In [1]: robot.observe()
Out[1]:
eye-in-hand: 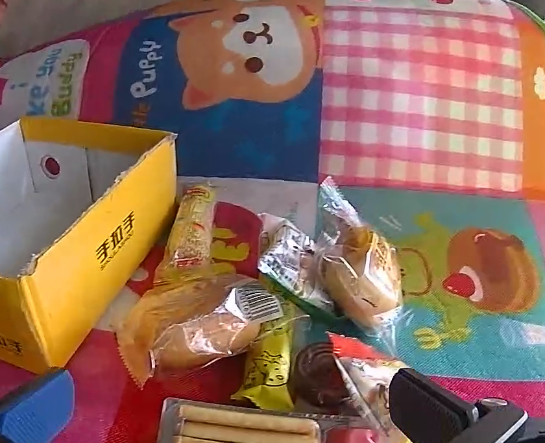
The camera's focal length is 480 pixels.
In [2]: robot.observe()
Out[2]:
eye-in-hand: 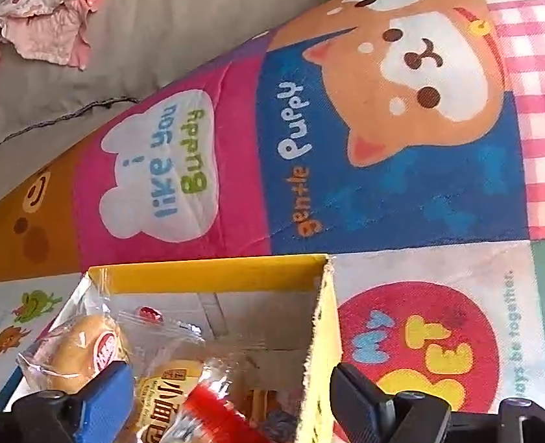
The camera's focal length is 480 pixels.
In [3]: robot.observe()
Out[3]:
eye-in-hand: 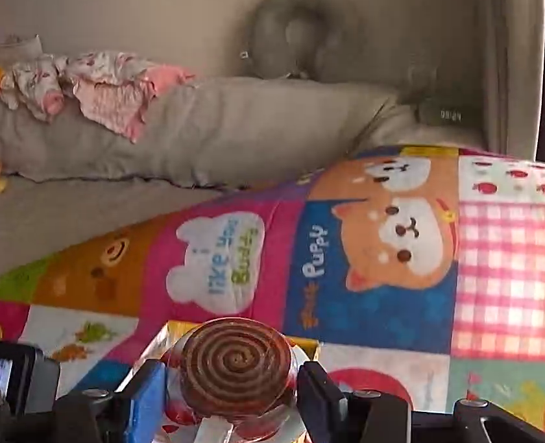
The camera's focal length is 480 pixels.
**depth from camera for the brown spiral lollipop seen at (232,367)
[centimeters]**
12.7 cm.

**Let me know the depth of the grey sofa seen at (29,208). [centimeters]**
124.5 cm.

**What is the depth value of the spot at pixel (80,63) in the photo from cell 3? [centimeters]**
133.1 cm.

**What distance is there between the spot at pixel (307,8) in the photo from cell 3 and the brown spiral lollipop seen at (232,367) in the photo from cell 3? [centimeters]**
127.8 cm.

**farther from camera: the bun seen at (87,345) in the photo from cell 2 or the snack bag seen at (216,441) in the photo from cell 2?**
The bun.

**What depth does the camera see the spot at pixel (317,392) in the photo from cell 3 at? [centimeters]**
10.4 cm.

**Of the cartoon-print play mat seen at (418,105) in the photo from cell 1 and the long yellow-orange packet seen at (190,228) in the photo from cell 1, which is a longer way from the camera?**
The cartoon-print play mat.

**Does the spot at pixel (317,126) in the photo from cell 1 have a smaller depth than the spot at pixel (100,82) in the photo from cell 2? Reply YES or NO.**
YES.

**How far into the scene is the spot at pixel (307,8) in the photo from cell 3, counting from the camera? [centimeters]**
123.7 cm.

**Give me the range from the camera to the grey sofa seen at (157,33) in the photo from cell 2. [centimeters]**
100.6 cm.

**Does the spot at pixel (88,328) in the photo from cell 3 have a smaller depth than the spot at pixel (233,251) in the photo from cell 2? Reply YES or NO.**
NO.

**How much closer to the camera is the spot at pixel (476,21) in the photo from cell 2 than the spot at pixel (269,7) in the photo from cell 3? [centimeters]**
93.6 cm.

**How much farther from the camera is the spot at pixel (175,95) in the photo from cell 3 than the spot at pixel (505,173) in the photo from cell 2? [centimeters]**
96.5 cm.

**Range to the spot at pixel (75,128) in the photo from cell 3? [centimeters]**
139.0 cm.

